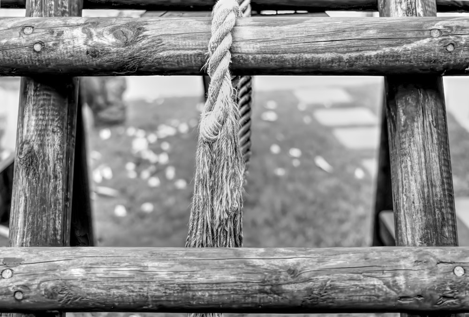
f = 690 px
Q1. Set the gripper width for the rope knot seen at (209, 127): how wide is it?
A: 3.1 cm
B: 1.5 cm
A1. A

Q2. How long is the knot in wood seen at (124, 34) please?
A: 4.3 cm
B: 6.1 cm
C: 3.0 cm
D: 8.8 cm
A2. A

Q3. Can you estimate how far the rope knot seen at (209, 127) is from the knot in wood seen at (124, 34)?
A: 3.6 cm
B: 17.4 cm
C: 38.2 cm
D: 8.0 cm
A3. B

